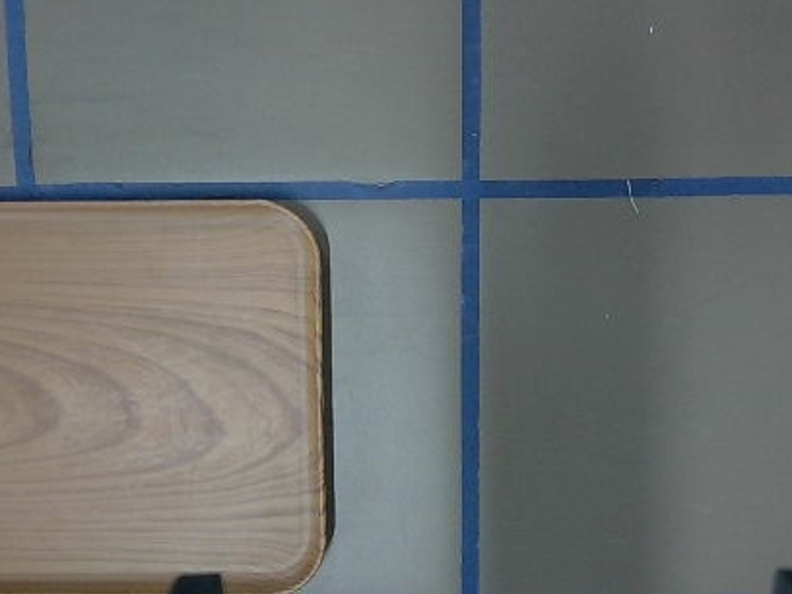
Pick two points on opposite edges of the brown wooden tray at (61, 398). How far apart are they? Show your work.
Real size: about 22.2 cm
Edge pixels: (63, 204), (63, 593)
Apparent size = 593 - 204 = 389 px
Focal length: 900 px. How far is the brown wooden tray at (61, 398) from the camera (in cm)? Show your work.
Depth = focal length * real size / apparent size = 900 * 22.2 / 389 = 51.4 cm
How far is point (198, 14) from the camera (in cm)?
48.0
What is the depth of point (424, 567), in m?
0.51
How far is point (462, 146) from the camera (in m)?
0.49
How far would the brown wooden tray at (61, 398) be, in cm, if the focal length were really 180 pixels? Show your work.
Depth = focal length * real size / apparent size = 180 * 22.2 / 389 = 10.3 cm
